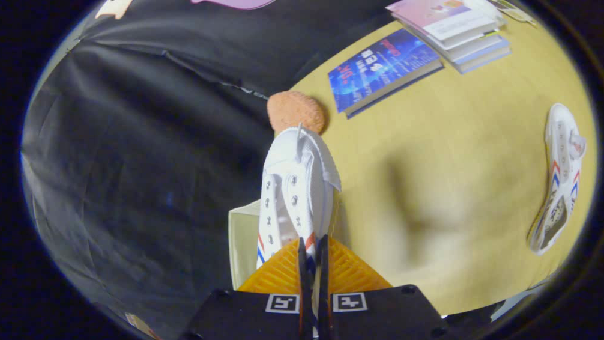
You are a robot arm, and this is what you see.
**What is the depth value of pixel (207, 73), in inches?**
26.4 in

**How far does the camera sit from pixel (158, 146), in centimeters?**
51.5 cm

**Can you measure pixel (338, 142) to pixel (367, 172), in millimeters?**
117 mm

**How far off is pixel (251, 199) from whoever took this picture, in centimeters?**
71.3 cm

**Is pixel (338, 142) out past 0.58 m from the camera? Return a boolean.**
false

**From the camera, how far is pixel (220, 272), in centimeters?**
55.2 cm

